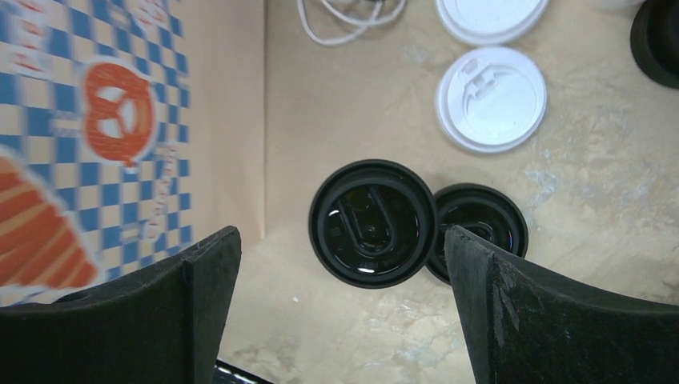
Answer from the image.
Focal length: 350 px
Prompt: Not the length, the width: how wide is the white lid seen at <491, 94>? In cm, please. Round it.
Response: 9 cm

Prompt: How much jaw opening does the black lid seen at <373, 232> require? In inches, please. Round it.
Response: 3 in

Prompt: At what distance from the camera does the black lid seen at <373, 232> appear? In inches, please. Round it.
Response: 9 in

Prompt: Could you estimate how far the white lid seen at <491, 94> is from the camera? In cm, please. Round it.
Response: 29 cm

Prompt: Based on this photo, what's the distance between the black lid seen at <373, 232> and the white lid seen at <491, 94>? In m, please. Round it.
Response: 0.16 m

